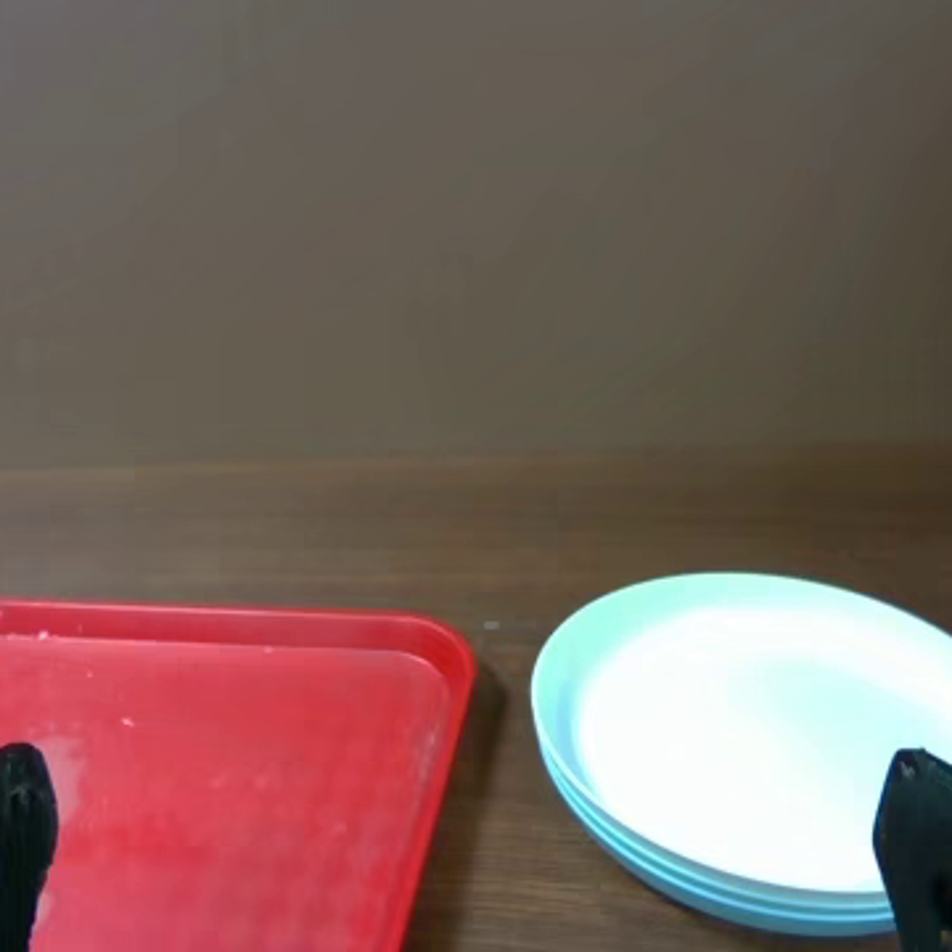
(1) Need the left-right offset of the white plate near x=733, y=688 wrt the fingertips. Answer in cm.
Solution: About 11.4 centimeters right, I think.
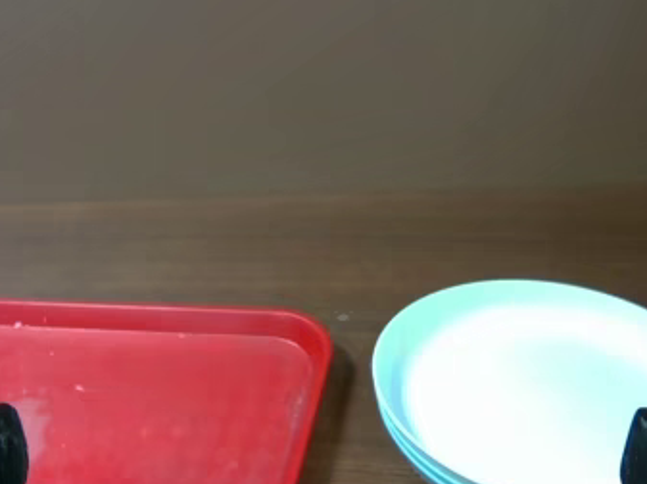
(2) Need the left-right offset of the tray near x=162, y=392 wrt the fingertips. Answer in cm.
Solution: About 10.2 centimeters left, I think.
